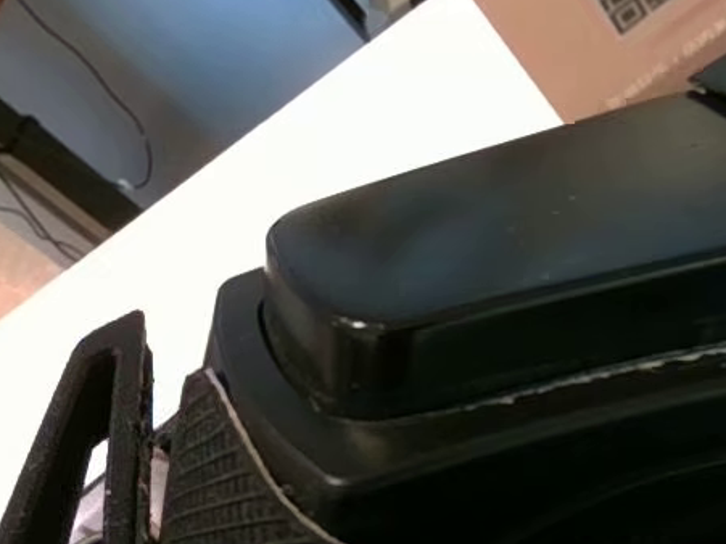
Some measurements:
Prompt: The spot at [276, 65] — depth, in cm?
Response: Approximately 187.5 cm.

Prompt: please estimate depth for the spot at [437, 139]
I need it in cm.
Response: Approximately 47.1 cm.

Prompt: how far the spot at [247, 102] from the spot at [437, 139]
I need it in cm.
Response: Approximately 149.1 cm.

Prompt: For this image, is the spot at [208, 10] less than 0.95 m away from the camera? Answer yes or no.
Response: No.

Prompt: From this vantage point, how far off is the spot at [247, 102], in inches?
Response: Approximately 75.6 in.

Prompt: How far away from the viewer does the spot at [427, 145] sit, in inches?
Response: Approximately 18.7 in.

